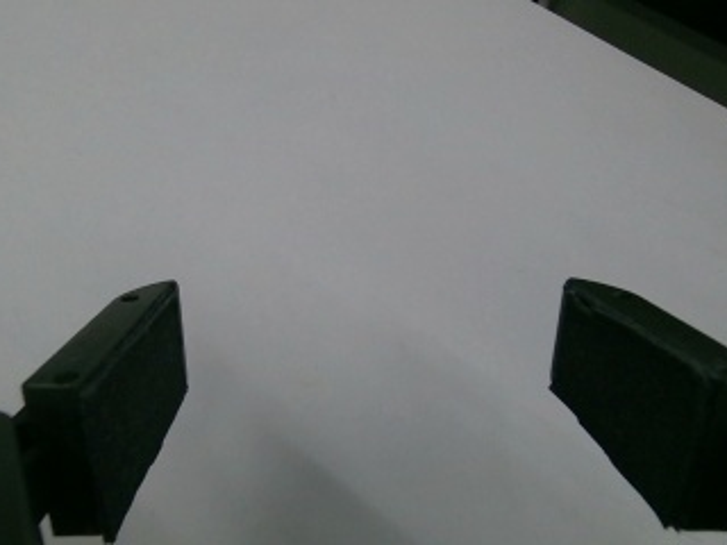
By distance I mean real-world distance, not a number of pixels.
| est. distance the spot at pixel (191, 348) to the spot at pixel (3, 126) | 11.8 centimetres |
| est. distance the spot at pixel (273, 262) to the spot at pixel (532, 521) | 11.7 centimetres |
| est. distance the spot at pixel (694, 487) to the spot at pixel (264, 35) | 26.8 centimetres |
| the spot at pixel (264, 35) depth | 26.3 centimetres |
